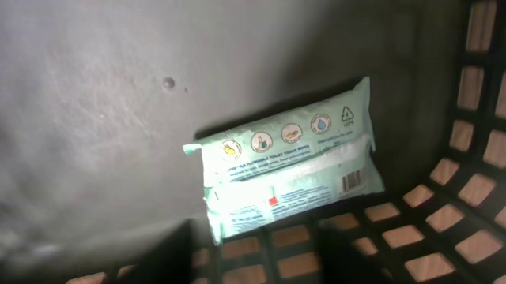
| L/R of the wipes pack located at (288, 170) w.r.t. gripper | right |
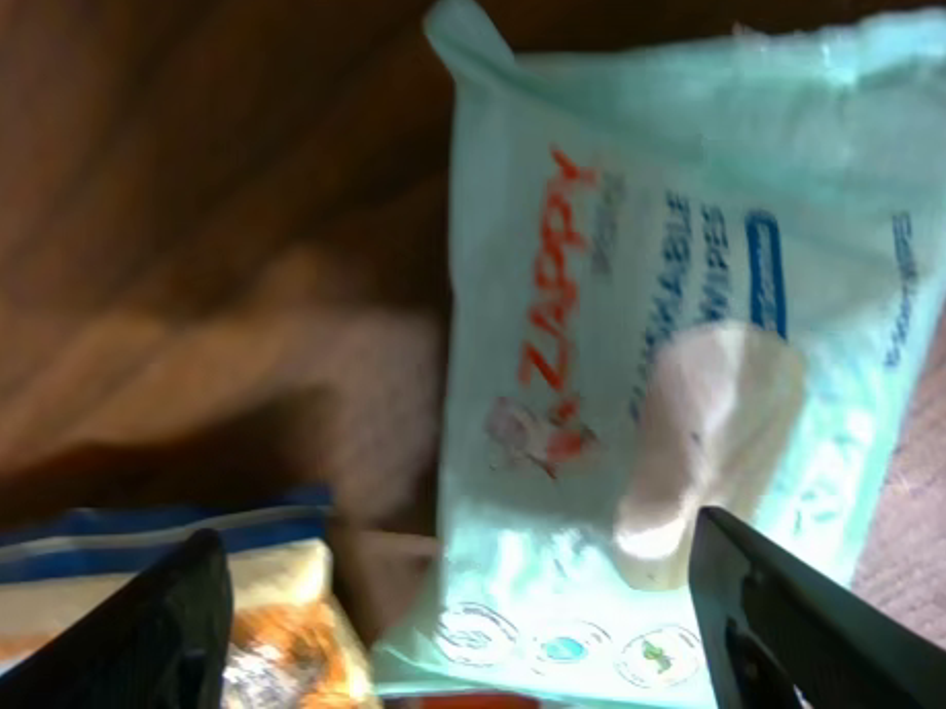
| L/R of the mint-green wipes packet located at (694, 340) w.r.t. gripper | right |
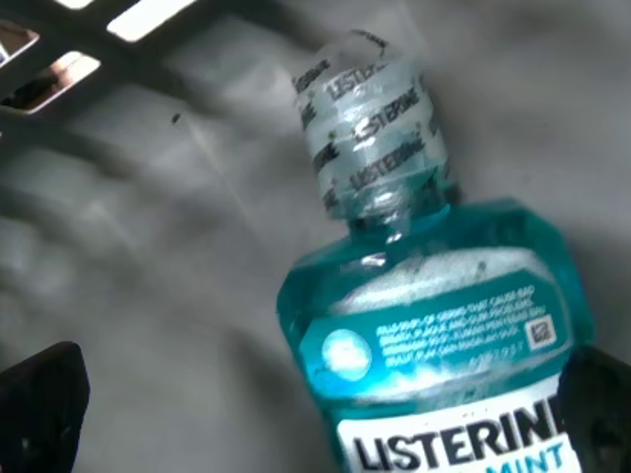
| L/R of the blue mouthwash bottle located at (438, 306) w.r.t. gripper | right |
